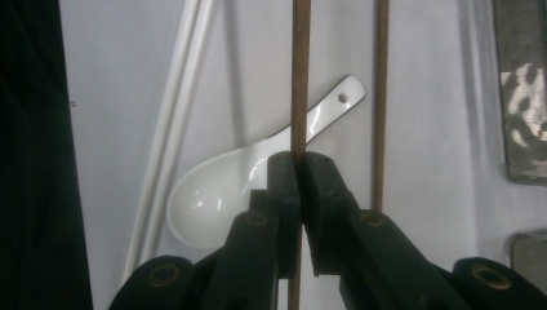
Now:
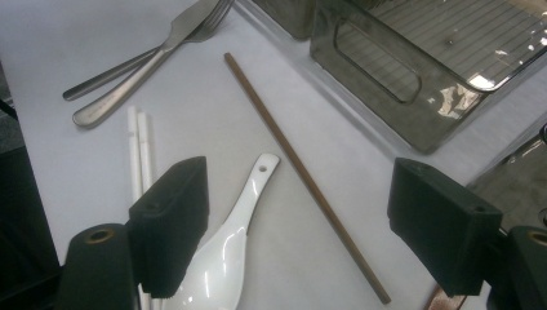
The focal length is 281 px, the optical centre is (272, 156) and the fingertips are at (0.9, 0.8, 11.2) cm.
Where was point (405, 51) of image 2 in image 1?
out of view
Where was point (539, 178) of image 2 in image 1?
out of view
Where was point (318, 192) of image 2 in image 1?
[381, 156]
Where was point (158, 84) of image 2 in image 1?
out of view
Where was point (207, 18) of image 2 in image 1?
out of view
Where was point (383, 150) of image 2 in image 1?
[474, 150]
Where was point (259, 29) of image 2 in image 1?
out of view
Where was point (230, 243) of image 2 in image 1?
[262, 166]
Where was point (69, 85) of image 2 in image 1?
out of view
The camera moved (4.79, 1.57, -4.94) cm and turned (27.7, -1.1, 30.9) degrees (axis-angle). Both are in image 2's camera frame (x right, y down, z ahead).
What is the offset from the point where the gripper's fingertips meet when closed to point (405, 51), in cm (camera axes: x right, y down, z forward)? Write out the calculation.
In image 1: out of view, so can't triangulate
Depth by eye ≈ 18.2 cm
Right of the camera = (x − centre x) × depth / focal length = (405 − 272) × 18.2 / 281 = 8.6 cm
Down from the camera = (y − centre y) × depth / focal length = (51 − 156) × 18.2 / 281 = -6.8 cm
From the fingertips = (right, down, depth) − fingertips = (8.6, -6.8, 18.2) − (0.9, 0.8, 11.2) = (7.7, -7.6, 7.0) cm
Would closing now pinch that exact spot? no
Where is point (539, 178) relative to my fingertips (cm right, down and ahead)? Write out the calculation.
In image 1: out of view, so can't triangulate
Depth by eye ≈ 15.4 cm
Right of the camera ≈ 14.8 cm
Down from the camera ≈ 1.3 cm
From the fingertips = (right, down, depth) − fingertips = (14.8, 1.3, 15.4) − (0.9, 0.8, 11.2) = (13.9, 0.5, 4.2) cm
Would closing now pinch that exact spot? no
